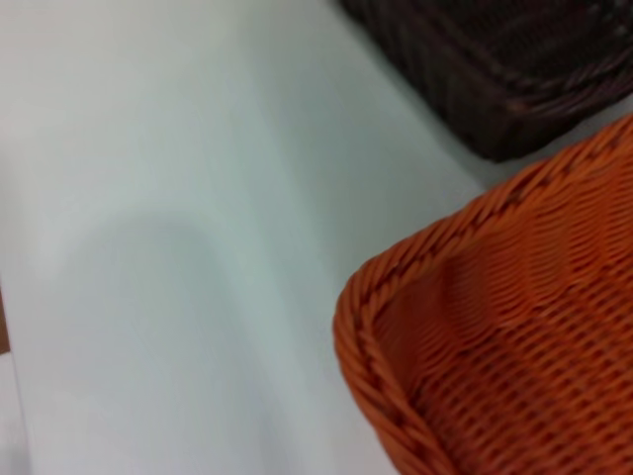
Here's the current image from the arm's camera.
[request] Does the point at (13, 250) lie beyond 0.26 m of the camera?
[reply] yes
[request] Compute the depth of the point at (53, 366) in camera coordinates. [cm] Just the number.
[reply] 30.1
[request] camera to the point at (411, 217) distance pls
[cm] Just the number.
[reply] 33.3
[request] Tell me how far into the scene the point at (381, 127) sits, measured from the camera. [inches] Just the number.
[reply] 14.1
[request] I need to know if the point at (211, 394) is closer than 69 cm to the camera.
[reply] yes
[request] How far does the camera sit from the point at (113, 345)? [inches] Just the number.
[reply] 12.0
